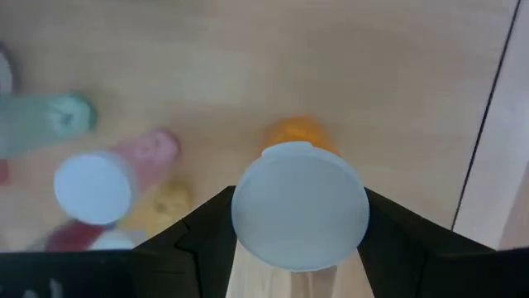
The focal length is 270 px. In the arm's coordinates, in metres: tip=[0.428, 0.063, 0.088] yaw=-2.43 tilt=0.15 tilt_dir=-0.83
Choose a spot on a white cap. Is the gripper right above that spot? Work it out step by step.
White cap: pixel (96, 180)
Spot straight below the gripper: (291, 198)
Offset right in the image ≈ -0.068 m
Offset up in the image ≈ 0.013 m
Image right, in the arm's axes = (cos(yaw), sin(yaw)) = (cos(-2.43), sin(-2.43)) = (-0.757, -0.653)
Image up, in the arm's axes = (-sin(yaw), cos(yaw)) = (0.653, -0.757)
Move = offset right × image right + offset up × image up = -0.068 × (-0.757, -0.653) + 0.013 × (0.653, -0.757) = (0.060, 0.035) m
New position = tip + move = (0.428, 0.063) + (0.060, 0.035) = (0.488, 0.098) m
Length of the move = √(0.060² + 0.035²) = 0.069 m
Lined up (within 0.02 m)? 0.069 ≥ 0.02, so no
